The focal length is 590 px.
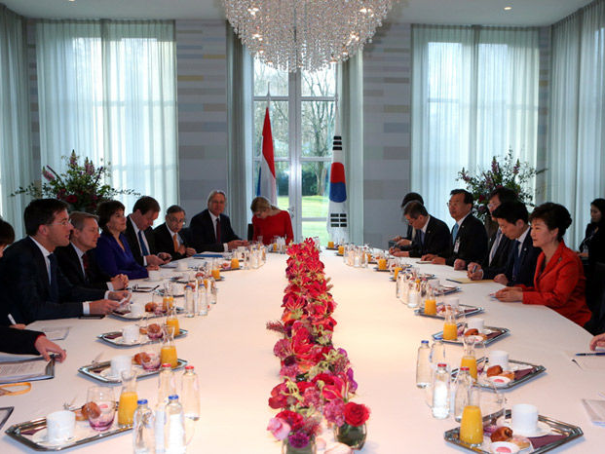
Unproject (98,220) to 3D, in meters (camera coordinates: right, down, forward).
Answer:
(-1.63, -0.05, 4.69)

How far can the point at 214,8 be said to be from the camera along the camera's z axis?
779 cm

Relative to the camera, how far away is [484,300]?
362 centimetres

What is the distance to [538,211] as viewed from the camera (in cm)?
362

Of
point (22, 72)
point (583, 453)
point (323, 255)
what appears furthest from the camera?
point (22, 72)

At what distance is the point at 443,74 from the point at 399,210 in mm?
2158

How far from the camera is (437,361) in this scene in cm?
202

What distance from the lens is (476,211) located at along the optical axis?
8397mm

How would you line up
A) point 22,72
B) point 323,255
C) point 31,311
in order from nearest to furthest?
1. point 31,311
2. point 323,255
3. point 22,72

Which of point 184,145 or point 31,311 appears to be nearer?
point 31,311

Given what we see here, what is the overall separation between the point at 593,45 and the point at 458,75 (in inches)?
73.2

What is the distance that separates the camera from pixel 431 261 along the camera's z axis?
18.1 feet

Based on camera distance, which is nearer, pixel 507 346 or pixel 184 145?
pixel 507 346

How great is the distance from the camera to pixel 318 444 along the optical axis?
155cm

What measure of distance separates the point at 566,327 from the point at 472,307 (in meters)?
0.53

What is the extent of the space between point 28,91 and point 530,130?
293 inches

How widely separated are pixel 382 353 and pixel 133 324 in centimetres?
115

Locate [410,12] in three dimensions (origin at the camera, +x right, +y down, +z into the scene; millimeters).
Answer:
(1476, -2931, 8004)

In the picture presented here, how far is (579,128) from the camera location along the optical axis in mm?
8041

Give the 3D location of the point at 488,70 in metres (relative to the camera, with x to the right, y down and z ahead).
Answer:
(2.81, -2.36, 8.86)

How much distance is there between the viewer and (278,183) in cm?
919

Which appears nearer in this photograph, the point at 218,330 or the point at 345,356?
the point at 345,356

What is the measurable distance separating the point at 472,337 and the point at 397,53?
7.00m
